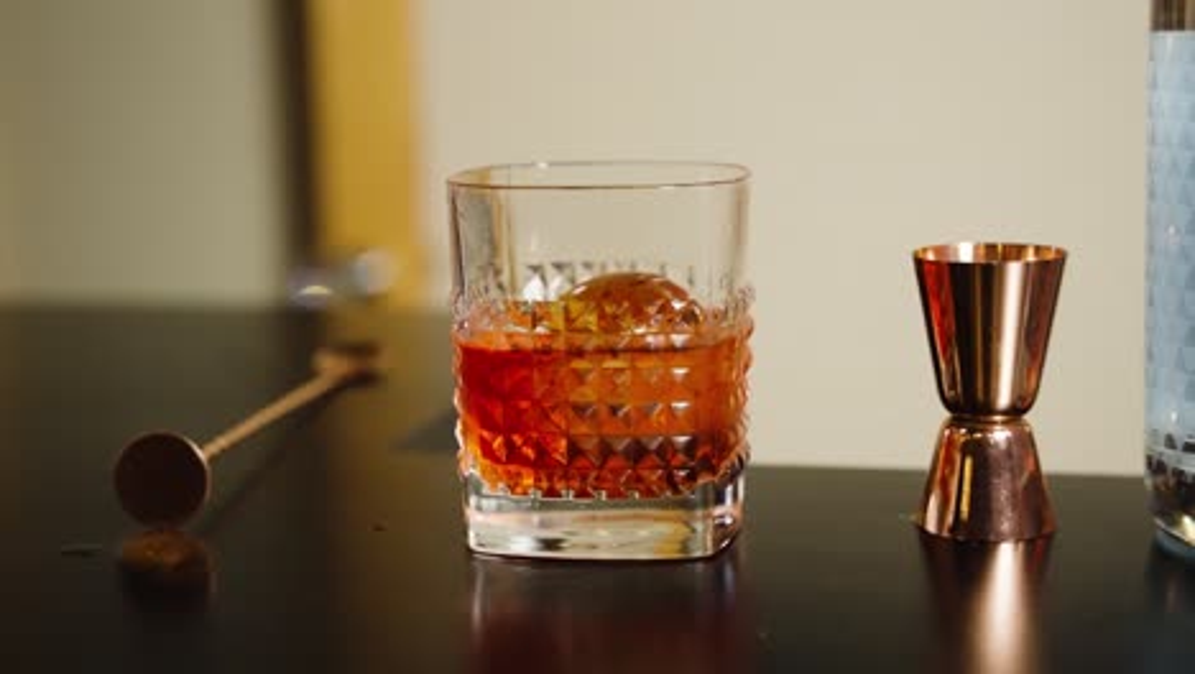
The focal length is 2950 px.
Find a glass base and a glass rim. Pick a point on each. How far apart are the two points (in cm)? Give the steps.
Glass base: at (603, 524), depth ≈ 79.1 cm
Glass rim: at (614, 174), depth ≈ 82.7 cm
Offset across the image ≈ 9.6 cm
Depth offset = 82.7 − 79.1 = 3.6 cm
Distance = √(offset across the image² + depth offset²) = √(9.6² + 3.6²) = 10.3 cm
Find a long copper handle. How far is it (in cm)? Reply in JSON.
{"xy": [274, 412], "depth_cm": 97.1}
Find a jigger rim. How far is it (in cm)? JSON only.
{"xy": [989, 254], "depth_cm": 82.1}
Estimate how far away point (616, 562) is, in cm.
79.0
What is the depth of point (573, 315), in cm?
79.5
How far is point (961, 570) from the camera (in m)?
0.778
